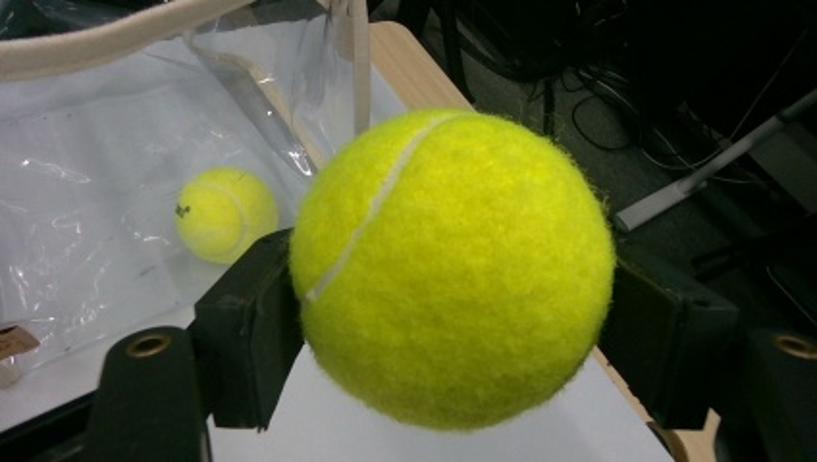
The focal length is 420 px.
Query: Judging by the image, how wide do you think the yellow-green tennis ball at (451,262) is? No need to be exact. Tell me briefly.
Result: Around 58 mm, I'd say.
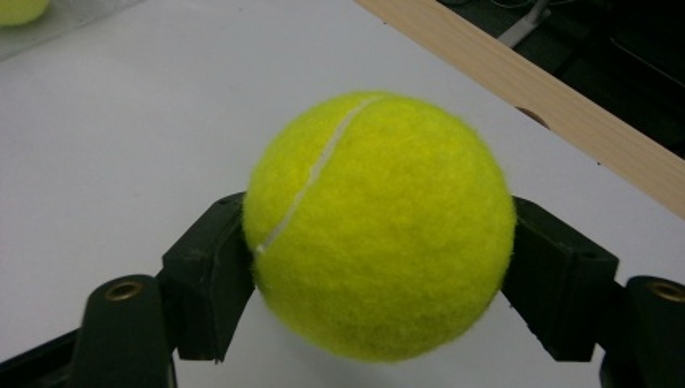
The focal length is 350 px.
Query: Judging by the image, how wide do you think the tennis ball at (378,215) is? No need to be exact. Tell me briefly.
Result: Around 57 mm, I'd say.
